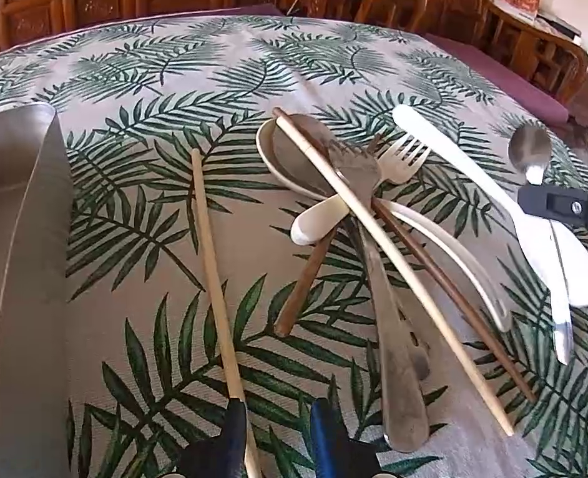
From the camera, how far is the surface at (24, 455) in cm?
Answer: I'd estimate 7.0 centimeters.
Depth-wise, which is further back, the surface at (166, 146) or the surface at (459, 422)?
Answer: The surface at (166, 146) lies farther out.
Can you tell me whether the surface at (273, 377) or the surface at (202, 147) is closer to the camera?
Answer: The nearer one is the surface at (273, 377).
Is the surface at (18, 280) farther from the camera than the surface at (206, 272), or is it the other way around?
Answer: The surface at (206, 272) is further.
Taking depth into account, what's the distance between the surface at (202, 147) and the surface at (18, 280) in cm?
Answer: About 16.2 centimeters, straight-line.
